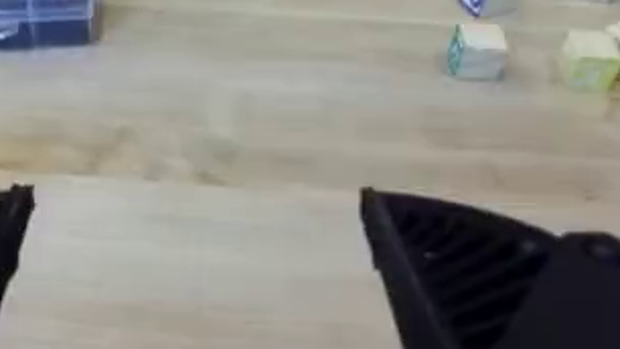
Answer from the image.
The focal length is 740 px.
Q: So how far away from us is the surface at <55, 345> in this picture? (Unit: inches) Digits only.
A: 14.6
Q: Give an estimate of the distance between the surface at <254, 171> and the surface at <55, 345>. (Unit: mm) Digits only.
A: 164
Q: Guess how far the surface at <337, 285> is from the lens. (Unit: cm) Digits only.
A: 42.3
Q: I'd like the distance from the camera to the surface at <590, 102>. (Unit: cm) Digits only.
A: 55.9
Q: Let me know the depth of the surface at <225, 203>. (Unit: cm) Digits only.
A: 45.1
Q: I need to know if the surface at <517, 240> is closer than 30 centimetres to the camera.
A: Yep
